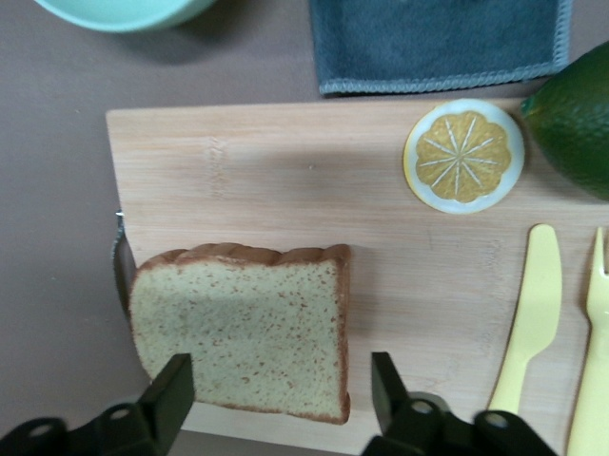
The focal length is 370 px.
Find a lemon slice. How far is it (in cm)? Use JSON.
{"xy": [463, 151], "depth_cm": 18.7}
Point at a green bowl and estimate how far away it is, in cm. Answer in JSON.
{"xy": [115, 16], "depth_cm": 18.1}
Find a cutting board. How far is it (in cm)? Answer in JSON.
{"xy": [276, 176], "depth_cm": 21.3}
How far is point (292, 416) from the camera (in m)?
0.263
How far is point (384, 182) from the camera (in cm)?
20.2
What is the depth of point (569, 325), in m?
0.206
